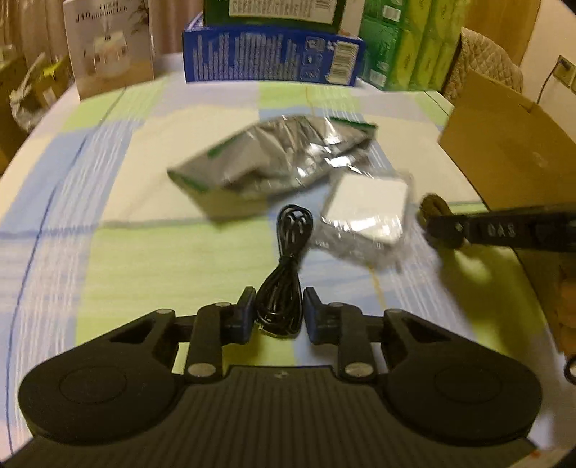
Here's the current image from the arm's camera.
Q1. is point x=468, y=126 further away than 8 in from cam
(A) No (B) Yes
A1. (B)

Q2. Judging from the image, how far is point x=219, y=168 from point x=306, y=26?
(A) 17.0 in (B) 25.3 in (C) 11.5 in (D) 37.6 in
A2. (C)

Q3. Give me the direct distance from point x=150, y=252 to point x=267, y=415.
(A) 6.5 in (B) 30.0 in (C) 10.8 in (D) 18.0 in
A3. (A)

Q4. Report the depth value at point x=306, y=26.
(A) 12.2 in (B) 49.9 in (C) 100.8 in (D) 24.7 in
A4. (A)

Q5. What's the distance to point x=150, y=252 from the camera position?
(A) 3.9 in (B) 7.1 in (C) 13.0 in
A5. (B)

